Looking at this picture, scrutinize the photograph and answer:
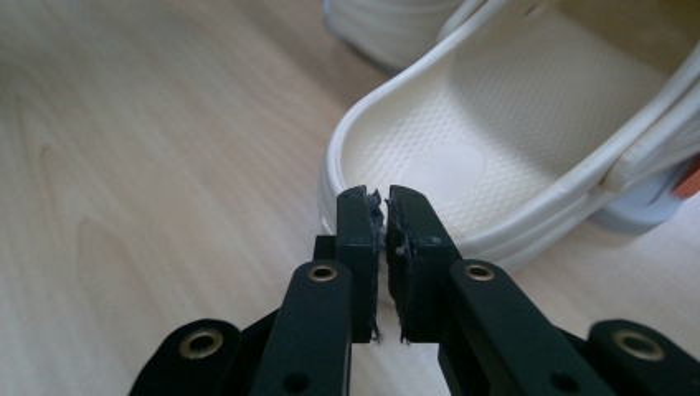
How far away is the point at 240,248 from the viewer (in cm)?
16.5

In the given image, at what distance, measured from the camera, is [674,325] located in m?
0.15

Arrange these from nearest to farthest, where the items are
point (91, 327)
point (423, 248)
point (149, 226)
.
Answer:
point (423, 248)
point (91, 327)
point (149, 226)

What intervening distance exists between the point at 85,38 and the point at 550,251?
314mm

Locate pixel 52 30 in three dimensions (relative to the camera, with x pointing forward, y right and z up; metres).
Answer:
(0.247, -0.206, 0.116)

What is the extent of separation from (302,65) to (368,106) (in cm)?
9.5

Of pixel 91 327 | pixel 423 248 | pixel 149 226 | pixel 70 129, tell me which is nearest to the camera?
pixel 423 248

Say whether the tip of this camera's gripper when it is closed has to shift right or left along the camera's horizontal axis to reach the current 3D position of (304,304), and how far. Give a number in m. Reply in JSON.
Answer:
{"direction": "left", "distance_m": 0.017}

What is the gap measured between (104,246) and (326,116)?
12.9cm

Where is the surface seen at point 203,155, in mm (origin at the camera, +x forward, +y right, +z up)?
(193, -78, 22)

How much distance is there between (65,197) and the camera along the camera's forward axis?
179 millimetres

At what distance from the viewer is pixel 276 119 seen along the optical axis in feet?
0.68

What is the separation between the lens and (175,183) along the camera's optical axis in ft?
0.60

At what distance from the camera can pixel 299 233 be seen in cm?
17.0

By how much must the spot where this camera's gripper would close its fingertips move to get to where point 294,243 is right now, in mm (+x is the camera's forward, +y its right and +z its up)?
(55, -34, -15)

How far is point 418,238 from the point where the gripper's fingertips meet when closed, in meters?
0.04

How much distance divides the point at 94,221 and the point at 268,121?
0.329 feet

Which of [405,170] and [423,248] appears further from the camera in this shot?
[405,170]

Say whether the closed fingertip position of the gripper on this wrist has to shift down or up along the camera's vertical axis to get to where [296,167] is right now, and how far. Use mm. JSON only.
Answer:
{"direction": "up", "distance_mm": 22}

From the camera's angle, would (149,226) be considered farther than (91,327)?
Yes

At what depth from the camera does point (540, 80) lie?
0.566 ft

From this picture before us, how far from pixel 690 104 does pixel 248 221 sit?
0.17 m

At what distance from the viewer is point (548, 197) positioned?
4.38 inches

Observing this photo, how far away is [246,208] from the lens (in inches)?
6.94

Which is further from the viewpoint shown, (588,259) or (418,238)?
(588,259)

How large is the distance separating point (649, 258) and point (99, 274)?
0.25m

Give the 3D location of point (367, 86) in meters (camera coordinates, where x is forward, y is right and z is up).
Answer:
(0.222, 0.011, 0.069)
